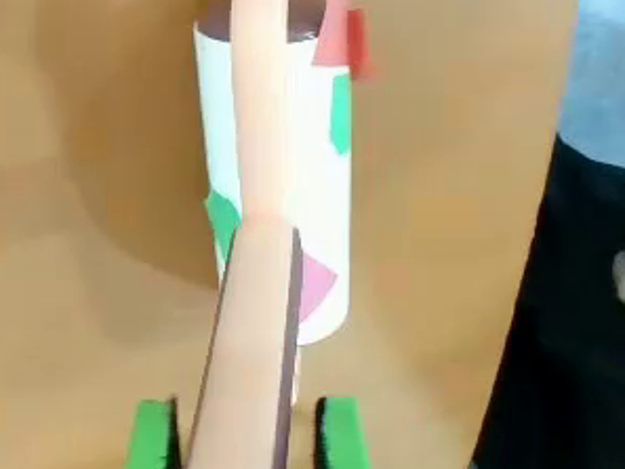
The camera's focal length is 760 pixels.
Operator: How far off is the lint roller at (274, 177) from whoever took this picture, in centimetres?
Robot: around 16.5 centimetres
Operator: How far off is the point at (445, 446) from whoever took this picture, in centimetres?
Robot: around 38.8 centimetres
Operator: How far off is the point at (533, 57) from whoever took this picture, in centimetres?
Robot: around 29.0 centimetres
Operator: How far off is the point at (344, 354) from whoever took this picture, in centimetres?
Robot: around 31.4 centimetres
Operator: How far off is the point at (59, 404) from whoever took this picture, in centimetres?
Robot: around 25.3 centimetres
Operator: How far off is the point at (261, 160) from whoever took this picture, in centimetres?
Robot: around 16.4 centimetres
